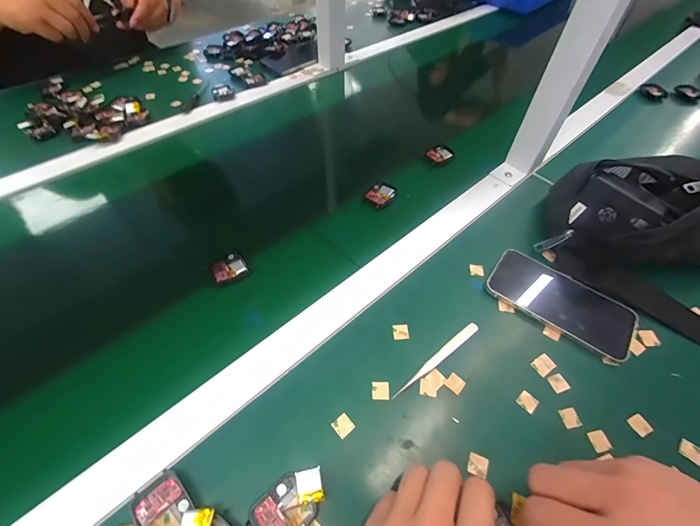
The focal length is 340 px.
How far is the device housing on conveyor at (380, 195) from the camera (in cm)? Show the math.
Edge pixels: (394, 187), (375, 208)
Physical size parallel to the image plane ≈ 3.8 cm
Size in the image = √((394 - 375)² + (208 - 187)²) = 28 px
Distance = focal length · physical size / size in the image = 340 · 3.8 / 28 = 46.1 cm
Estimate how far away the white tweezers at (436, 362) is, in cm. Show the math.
Edge pixels: (391, 399), (476, 325)
Physical size parallel to the image plane ≈ 10.9 cm
Size in the image = √((476 - 391)² + (399 - 325)²) = 113 px
Distance = focal length · physical size / size in the image = 340 · 10.9 / 113 = 32.8 cm
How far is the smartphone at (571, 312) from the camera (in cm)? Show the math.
Edge pixels: (495, 265), (631, 340)
Physical size parallel to the image plane ≈ 16.8 cm
Size in the image = √((631 - 495)² + (340 - 265)²) = 155 px
Distance = focal length · physical size / size in the image = 340 · 16.8 / 155 = 36.9 cm
